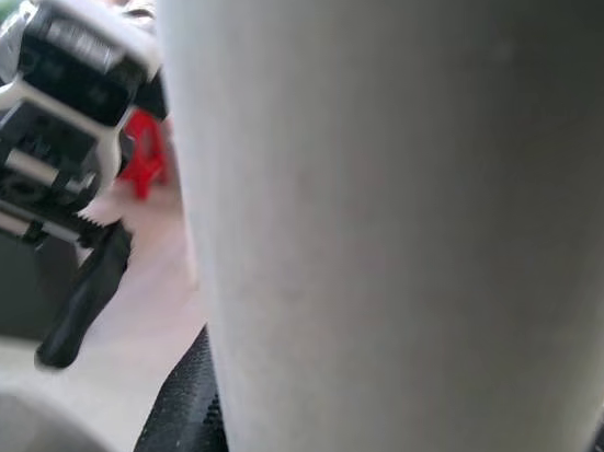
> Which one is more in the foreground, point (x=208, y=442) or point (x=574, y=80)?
point (x=574, y=80)
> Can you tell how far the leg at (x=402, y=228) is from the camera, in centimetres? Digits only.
4.6
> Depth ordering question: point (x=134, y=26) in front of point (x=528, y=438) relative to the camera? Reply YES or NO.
NO
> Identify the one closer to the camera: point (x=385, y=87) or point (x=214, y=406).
point (x=385, y=87)
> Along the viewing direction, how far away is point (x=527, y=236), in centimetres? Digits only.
4.6
